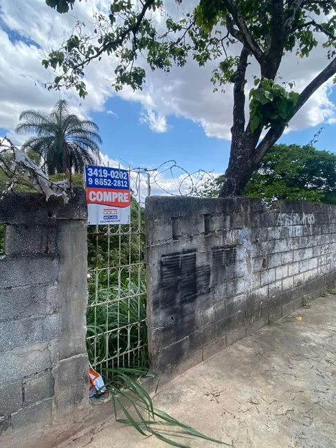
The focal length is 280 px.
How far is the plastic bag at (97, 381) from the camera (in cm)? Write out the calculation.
Endpoints: (89, 364), (90, 397)
Actual span ≈ 21.5 cm
Span in the image = √((90 − 89)² + (397 − 364)²) = 33 px
Depth = focal length × actual span ÷ span in the image = 280 × 21.5 ÷ 33 = 182.4 cm
